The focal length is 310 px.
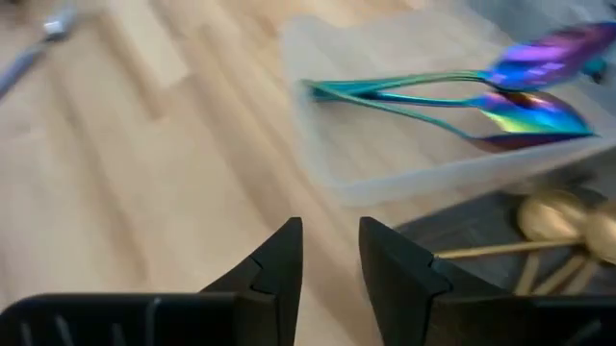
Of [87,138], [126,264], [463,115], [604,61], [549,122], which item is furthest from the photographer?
[87,138]

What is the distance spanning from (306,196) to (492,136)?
14.8 cm

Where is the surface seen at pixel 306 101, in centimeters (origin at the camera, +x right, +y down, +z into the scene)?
(0.1, -7.0, 29.4)

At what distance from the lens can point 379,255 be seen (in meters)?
0.085

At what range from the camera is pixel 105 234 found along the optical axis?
0.294 meters

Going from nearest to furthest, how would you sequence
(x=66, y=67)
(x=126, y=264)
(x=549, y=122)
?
1. (x=549, y=122)
2. (x=126, y=264)
3. (x=66, y=67)

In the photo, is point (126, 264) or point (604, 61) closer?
point (604, 61)

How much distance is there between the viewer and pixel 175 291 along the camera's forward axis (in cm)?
26.4

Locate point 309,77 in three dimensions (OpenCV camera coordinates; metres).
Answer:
(0.004, -0.095, 0.302)

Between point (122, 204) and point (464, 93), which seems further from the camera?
point (122, 204)

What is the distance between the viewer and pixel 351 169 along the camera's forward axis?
0.266m

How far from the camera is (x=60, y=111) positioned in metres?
0.353

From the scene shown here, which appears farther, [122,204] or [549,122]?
[122,204]

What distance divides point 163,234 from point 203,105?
0.433 feet

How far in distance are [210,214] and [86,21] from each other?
1.049 feet

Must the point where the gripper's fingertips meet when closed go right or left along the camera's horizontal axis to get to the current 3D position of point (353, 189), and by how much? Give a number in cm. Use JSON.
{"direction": "right", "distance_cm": 3.0}

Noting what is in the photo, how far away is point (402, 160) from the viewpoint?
10.21 inches

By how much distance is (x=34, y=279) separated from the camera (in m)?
0.295

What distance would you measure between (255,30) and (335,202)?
20.7 cm

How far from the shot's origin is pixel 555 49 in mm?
189

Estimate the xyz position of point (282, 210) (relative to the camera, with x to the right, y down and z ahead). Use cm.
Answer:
(-2.0, 3.0, 26.8)

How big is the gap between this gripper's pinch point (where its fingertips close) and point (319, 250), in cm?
14.9

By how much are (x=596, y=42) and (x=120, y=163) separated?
1.263 ft

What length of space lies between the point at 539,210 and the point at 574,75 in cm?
8.8

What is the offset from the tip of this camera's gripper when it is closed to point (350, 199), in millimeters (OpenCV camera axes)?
(27, 1, 150)

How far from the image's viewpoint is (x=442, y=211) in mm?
241

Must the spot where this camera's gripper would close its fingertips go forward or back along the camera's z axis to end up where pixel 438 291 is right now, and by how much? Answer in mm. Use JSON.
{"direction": "back", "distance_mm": 49}
